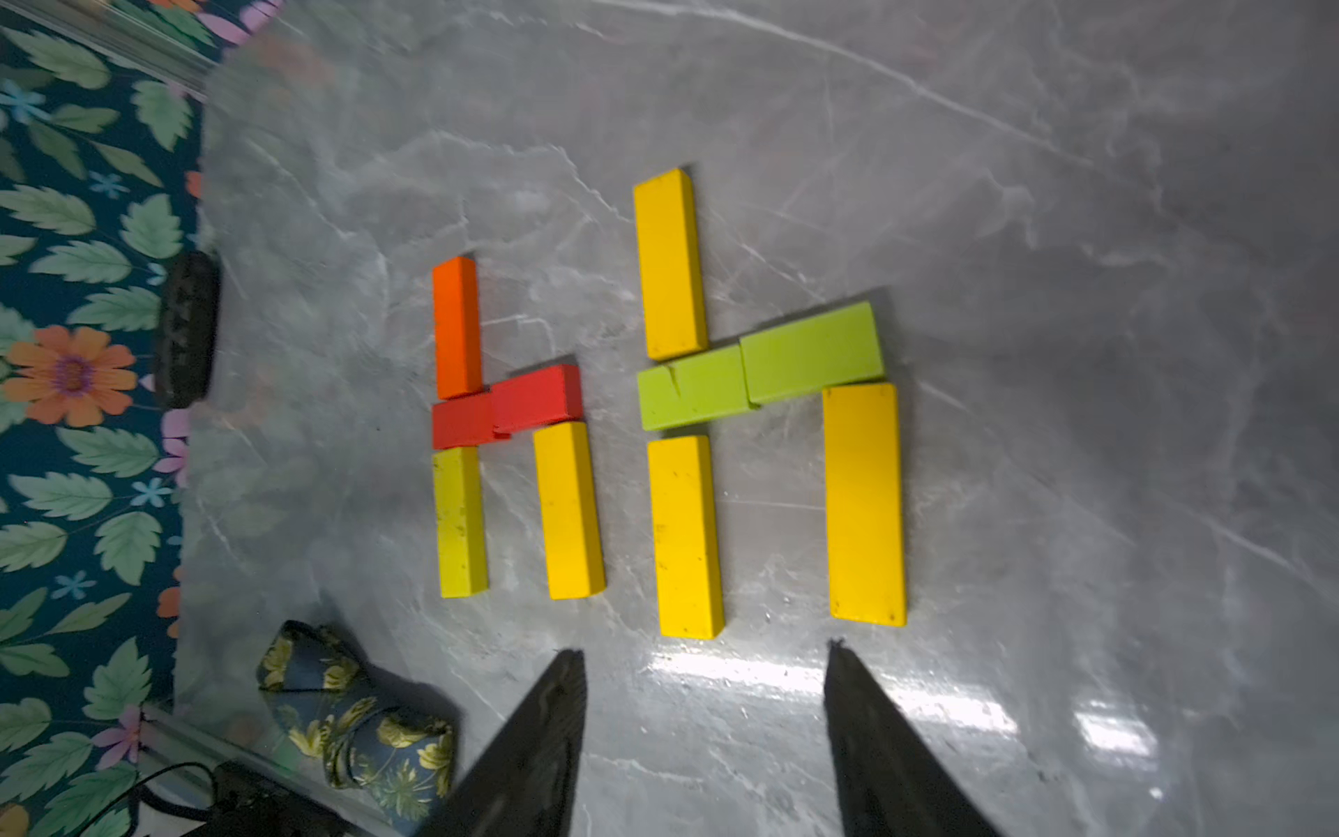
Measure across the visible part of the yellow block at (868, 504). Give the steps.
Actual size ≈ 2.9 cm
Endpoints: (827, 507), (901, 503)
Size in the image = √((901 − 827)² + (507 − 503)²) = 74 px
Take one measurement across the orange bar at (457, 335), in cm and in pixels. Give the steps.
Actual size ≈ 8.8 cm
Endpoints: (454, 259), (460, 395)
Size in the image = √((460 − 454)² + (395 − 259)²) = 136 px
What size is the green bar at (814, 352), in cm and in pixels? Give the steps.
Actual size ≈ 5.8 cm
Endpoints: (744, 369), (877, 338)
Size in the image = √((877 − 744)² + (369 − 338)²) = 137 px
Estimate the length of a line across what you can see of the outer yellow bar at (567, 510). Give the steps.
Actual size ≈ 3.1 cm
Endpoints: (542, 513), (595, 507)
Size in the image = √((595 − 542)² + (513 − 507)²) = 53 px
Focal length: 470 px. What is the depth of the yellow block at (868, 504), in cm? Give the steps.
Depth = focal length × actual size / size in the image = 470 × 2.9 / 74 = 18.4 cm
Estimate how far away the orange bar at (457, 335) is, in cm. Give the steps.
Depth = focal length × actual size / size in the image = 470 × 8.8 / 136 = 30.4 cm
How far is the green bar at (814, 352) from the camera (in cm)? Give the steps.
Depth = focal length × actual size / size in the image = 470 × 5.8 / 137 = 19.9 cm
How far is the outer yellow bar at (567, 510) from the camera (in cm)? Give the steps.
Depth = focal length × actual size / size in the image = 470 × 3.1 / 53 = 27.5 cm
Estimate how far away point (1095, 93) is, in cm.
17.5
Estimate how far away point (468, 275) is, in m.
0.322
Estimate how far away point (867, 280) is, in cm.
21.0
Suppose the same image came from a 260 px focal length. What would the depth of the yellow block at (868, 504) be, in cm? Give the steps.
Depth = focal length × actual size / size in the image = 260 × 2.9 / 74 = 10.2 cm
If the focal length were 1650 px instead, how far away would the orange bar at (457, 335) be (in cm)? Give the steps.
Depth = focal length × actual size / size in the image = 1650 × 8.8 / 136 = 106.8 cm
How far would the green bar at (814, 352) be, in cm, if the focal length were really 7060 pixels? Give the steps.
Depth = focal length × actual size / size in the image = 7060 × 5.8 / 137 = 298.9 cm
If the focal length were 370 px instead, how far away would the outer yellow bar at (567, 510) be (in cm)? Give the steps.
Depth = focal length × actual size / size in the image = 370 × 3.1 / 53 = 21.6 cm
